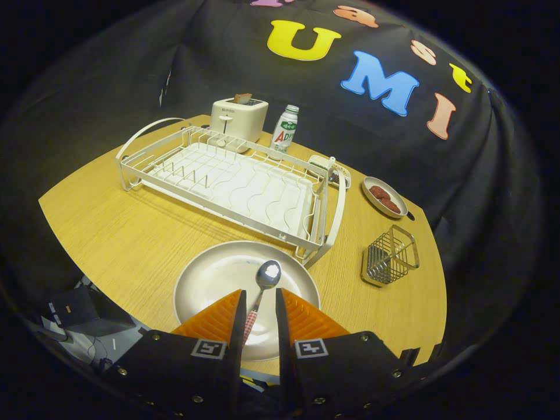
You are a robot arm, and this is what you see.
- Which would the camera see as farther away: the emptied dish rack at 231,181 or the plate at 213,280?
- the emptied dish rack
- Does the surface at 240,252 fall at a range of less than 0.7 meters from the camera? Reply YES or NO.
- YES
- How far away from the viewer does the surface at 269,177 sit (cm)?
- 47.2 centimeters
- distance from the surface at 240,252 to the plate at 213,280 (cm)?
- 6.5 centimeters
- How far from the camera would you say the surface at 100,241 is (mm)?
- 221 millimeters
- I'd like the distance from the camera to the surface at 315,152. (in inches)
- 30.4 inches
